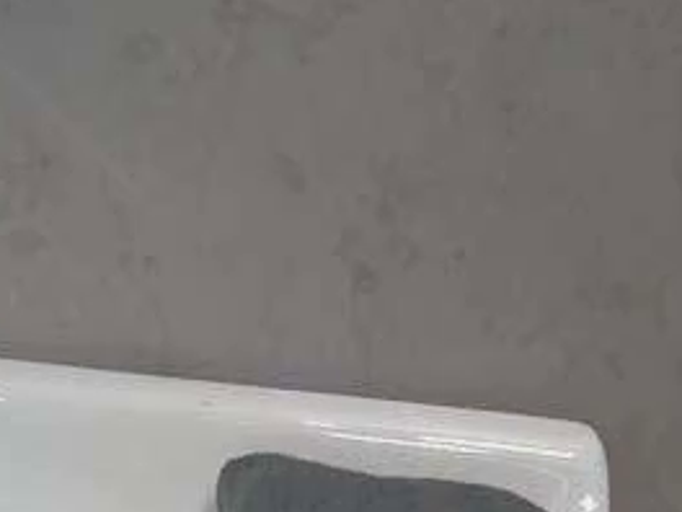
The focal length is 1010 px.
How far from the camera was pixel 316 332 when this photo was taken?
31.6 cm

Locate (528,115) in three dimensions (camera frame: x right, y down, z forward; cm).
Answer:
(5.5, -4.1, 30.3)

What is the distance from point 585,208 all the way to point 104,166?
0.473 feet

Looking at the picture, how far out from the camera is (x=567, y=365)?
327 mm

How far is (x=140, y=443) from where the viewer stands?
29.3 cm

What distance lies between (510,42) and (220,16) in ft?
0.268

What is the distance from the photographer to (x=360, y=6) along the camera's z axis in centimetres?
29.2

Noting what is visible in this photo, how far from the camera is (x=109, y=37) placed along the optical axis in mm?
289

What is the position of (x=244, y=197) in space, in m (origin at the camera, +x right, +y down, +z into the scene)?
(-0.028, -0.016, 0.303)

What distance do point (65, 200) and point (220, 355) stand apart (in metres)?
0.065

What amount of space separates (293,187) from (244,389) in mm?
64

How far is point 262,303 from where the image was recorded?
1.024 ft

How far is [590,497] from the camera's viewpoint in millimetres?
294

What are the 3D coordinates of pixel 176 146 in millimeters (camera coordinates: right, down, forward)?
(-47, -31, 298)

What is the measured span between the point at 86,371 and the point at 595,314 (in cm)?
16.1

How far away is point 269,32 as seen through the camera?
29.1 cm

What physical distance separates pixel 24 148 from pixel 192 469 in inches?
4.06

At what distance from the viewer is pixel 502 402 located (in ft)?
1.079
